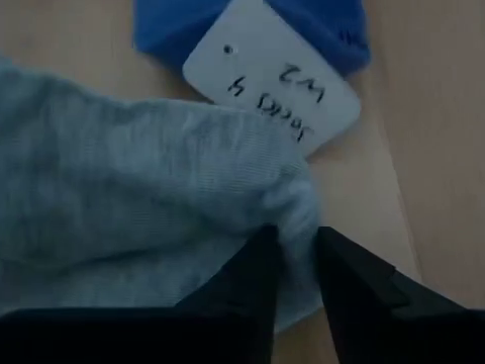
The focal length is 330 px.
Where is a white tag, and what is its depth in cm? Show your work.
Pixel: (255, 67)
Endpoints: (211, 27), (329, 139)
Apparent span = √((329 - 211)² + (139 - 27)²) = 163 px
Physical span ≈ 5.2 cm
Depth = focal length × physical span / apparent span = 330 × 5.2 / 163 = 10.5 cm
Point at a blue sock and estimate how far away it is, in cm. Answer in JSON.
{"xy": [176, 30], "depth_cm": 10.7}
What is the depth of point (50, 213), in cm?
10.4
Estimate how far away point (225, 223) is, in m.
0.106
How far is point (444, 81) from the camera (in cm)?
12.6
